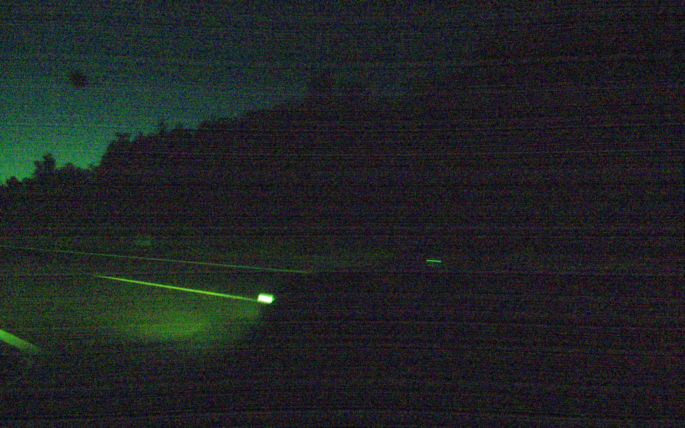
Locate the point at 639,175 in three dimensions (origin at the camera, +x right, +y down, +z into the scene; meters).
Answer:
(12.28, -1.79, 14.51)

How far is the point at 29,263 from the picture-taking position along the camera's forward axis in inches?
567

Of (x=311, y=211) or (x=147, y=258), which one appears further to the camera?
(x=311, y=211)

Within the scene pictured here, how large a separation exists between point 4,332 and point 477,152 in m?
30.6

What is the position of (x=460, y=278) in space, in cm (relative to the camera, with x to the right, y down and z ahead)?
(129, 61, 385)

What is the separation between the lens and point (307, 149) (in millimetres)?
33591

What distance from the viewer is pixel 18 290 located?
8.23 metres

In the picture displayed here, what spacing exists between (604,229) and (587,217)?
74 cm

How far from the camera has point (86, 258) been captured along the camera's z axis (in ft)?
53.9

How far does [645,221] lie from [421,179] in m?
8.95

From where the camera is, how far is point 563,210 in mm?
14638

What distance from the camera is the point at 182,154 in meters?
46.7

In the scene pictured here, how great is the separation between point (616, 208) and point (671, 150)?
3735 millimetres

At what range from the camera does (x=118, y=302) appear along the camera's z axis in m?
7.01

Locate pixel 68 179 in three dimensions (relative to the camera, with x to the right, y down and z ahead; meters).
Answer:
(-43.41, -6.26, 55.43)

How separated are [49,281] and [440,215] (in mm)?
14690

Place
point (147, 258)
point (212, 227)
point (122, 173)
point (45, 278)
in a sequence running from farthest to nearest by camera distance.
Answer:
point (122, 173), point (212, 227), point (147, 258), point (45, 278)

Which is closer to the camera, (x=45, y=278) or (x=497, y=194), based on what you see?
(x=45, y=278)

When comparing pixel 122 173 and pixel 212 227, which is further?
pixel 122 173

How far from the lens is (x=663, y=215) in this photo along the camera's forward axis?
1270 cm

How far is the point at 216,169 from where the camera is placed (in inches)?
1159

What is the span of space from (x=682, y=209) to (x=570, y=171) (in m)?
4.04

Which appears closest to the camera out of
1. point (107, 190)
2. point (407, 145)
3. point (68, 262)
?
point (68, 262)
